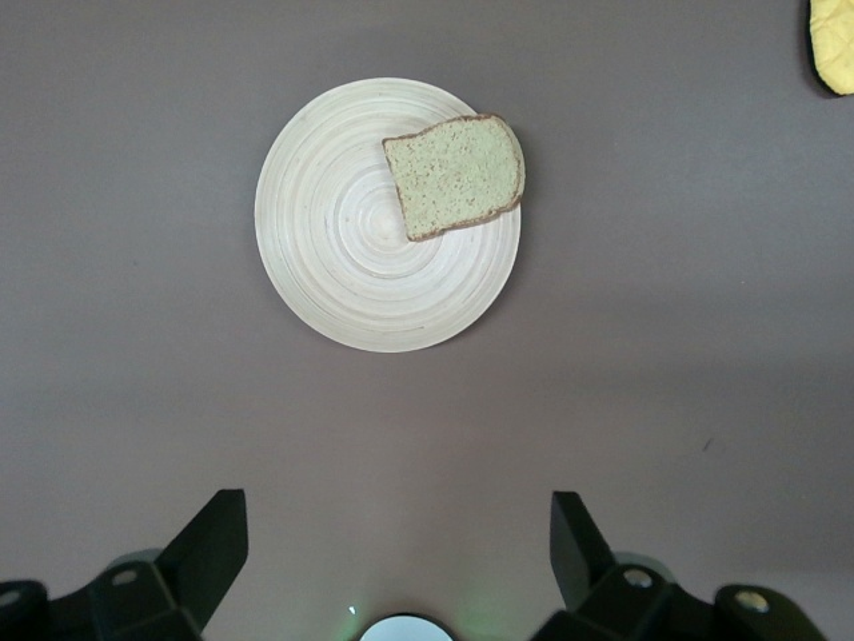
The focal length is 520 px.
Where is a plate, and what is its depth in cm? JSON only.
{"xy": [375, 290], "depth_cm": 61.6}
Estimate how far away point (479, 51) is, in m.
0.579
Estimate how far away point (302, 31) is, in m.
0.589
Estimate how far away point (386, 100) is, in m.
0.565
